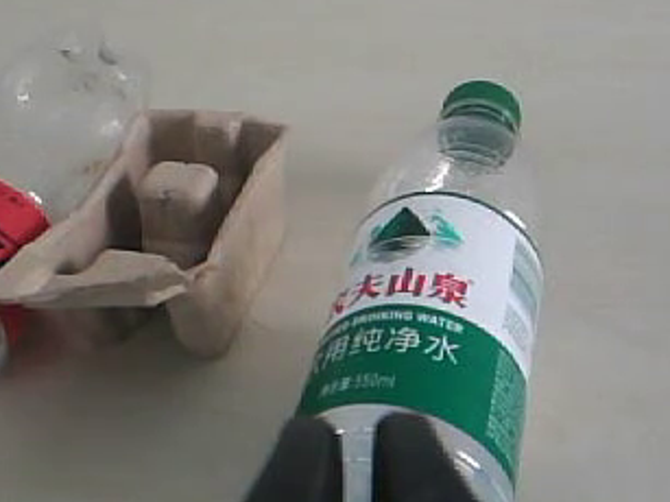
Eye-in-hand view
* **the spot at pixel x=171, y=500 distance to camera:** 0.333 meters
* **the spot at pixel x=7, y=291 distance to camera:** 0.339 meters
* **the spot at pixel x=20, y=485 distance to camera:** 0.342 meters
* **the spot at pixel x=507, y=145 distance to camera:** 0.408 meters
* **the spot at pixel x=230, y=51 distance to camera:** 0.548 meters
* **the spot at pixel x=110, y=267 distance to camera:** 0.349 meters
